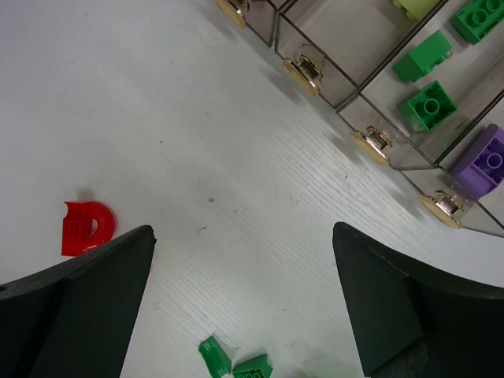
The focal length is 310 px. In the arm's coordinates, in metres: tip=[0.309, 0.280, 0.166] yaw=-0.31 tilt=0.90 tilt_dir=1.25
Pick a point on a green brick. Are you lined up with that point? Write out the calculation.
Green brick: at (426, 110)
Going straight down, the gripper lands at: (246, 215)
Offset right in the image ≈ 0.154 m
Offset up in the image ≈ 0.090 m
Image right, in the arm's axes = (cos(yaw), sin(yaw)) = (cos(-0.31), sin(-0.31)) = (0.952, -0.305)
Image up, in the arm's axes = (-sin(yaw), cos(yaw)) = (0.305, 0.952)
Move = offset right × image right + offset up × image up = 0.154 × (0.952, -0.305) + 0.090 × (0.305, 0.952) = (0.174, 0.039) m
New position = tip + move = (0.309, 0.280) + (0.174, 0.039) = (0.483, 0.319) m
Length of the move = √(0.174² + 0.039²) = 0.178 m
Lined up (within 0.02 m)? 0.178 ≥ 0.02, so no
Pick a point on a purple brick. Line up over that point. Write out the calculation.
Purple brick: at (478, 168)
Going straight down, the gripper lands at: (246, 215)
Offset right in the image ≈ 0.198 m
Offset up in the image ≈ 0.039 m
Image right, in the arm's axes = (cos(yaw), sin(yaw)) = (cos(-0.31), sin(-0.31)) = (0.952, -0.305)
Image up, in the arm's axes = (-sin(yaw), cos(yaw)) = (0.305, 0.952)
Move = offset right × image right + offset up × image up = 0.198 × (0.952, -0.305) + 0.039 × (0.305, 0.952) = (0.200, -0.023) m
New position = tip + move = (0.309, 0.280) + (0.200, -0.023) = (0.509, 0.257) m
Length of the move = √(0.200² + (-0.023)²) = 0.201 m
Lined up before the move (within 0.02 m)? 0.201 ≥ 0.02, so no
